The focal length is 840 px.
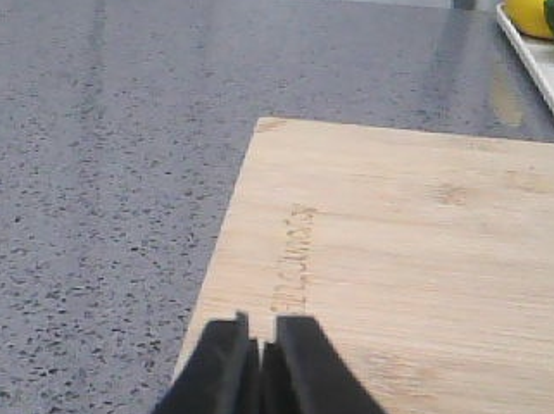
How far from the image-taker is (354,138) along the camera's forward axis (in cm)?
36.2

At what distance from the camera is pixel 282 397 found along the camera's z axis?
10.7cm

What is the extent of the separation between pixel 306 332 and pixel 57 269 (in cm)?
18.2

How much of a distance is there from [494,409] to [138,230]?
14.9cm

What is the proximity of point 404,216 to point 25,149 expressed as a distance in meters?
0.174

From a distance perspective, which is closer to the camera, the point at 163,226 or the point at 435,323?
the point at 435,323

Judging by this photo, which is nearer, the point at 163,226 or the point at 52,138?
the point at 163,226

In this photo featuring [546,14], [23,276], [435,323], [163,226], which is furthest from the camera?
[546,14]

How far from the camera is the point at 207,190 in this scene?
1.130 feet

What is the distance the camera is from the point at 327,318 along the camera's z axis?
24.0 centimetres

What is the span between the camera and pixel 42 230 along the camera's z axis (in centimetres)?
30.5

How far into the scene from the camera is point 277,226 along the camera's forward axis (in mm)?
286

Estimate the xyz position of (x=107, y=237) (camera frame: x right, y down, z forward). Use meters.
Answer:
(-0.061, 0.011, 0.304)

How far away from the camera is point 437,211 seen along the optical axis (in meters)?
0.306

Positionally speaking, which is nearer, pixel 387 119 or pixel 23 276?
pixel 23 276

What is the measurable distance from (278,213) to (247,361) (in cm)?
18.5

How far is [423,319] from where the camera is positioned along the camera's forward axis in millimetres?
244

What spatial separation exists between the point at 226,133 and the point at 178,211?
3.38 inches

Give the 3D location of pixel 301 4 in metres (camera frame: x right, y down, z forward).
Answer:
(0.019, -0.156, 0.648)

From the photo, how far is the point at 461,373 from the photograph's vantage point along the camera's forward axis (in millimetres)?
223

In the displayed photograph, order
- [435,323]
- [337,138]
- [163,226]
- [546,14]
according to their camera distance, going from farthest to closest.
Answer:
[546,14], [337,138], [163,226], [435,323]

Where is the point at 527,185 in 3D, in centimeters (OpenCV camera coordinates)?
(9.7, -0.9, 33.2)

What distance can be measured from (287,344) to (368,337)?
125 mm
